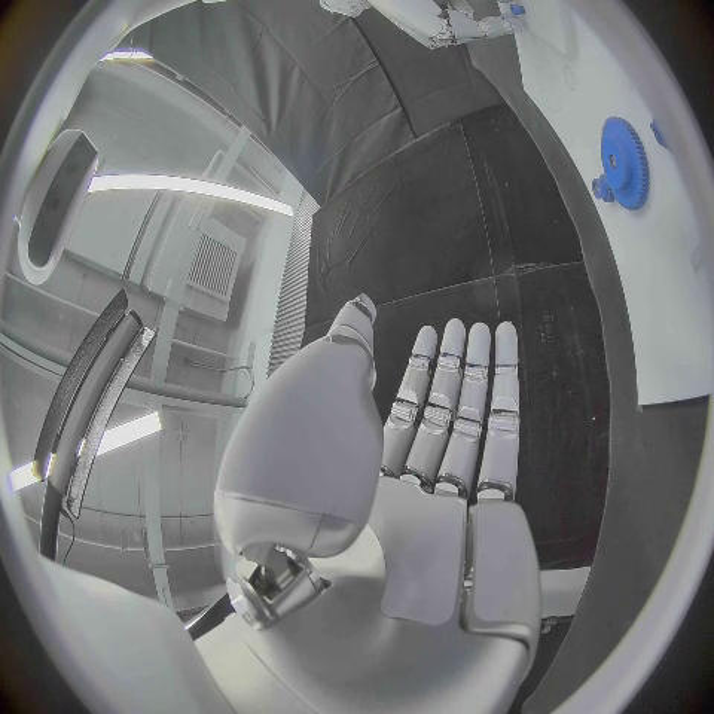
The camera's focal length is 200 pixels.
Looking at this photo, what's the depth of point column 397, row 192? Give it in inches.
38.1 inches
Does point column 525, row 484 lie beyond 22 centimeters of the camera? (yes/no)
Yes
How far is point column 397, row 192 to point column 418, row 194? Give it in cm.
14.0 centimeters
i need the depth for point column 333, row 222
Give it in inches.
51.7 inches
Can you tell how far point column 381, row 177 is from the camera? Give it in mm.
1065 millimeters
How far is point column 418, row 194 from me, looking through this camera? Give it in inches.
34.7 inches
